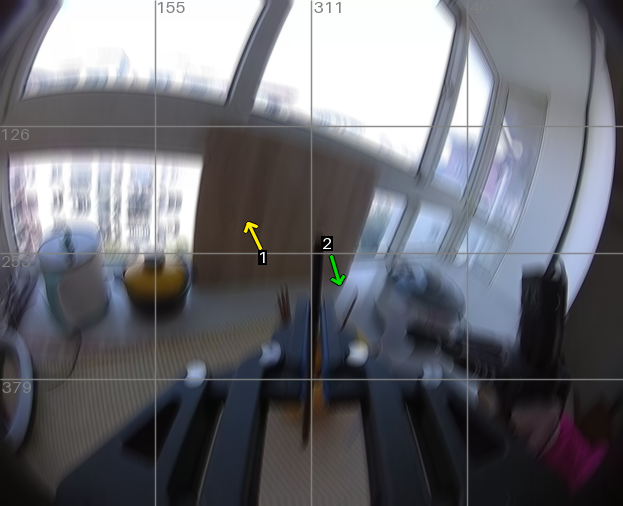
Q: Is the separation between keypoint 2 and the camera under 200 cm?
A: Yes
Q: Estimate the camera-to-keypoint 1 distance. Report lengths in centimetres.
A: 58 cm
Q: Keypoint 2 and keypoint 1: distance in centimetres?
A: 41 cm
